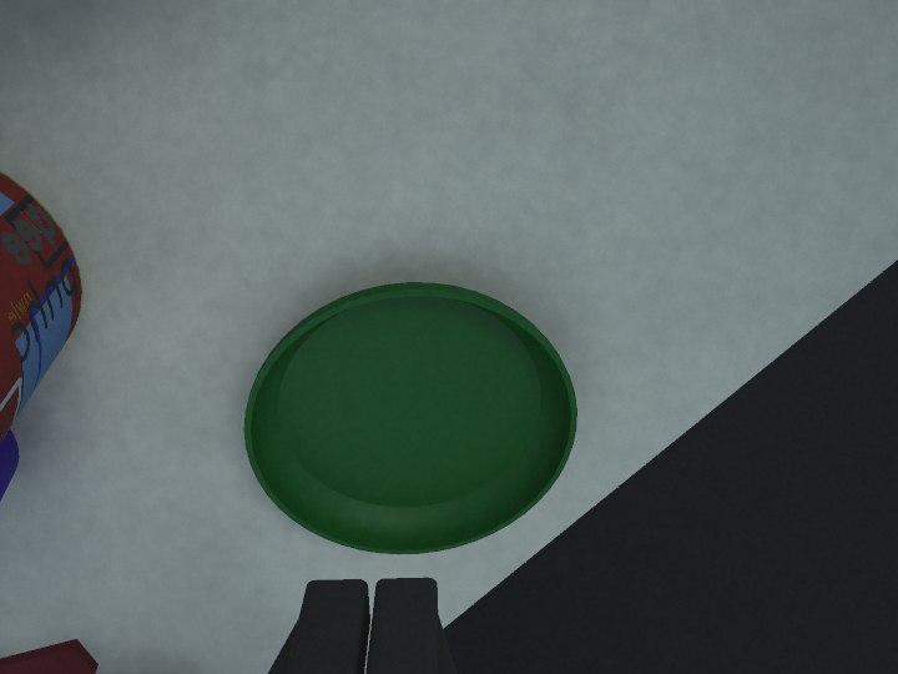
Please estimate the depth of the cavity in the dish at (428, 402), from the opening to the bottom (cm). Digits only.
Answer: 1.4
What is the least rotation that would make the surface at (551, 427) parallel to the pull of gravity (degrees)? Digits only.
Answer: 35
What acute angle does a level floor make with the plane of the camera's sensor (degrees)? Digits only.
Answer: 32
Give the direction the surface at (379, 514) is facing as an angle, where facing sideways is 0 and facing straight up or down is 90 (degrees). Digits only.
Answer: 44
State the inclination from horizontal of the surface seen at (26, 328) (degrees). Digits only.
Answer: 90
